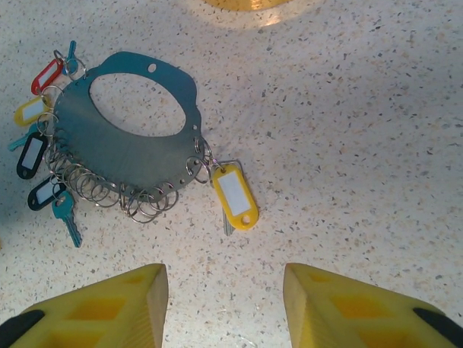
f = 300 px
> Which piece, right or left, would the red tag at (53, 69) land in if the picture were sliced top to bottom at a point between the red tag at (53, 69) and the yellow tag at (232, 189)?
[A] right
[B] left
[B]
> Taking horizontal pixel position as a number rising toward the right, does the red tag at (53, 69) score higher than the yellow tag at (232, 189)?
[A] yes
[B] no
[B]
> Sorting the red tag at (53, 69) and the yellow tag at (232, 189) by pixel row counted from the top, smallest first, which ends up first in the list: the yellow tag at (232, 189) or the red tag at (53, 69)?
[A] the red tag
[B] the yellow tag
[A]
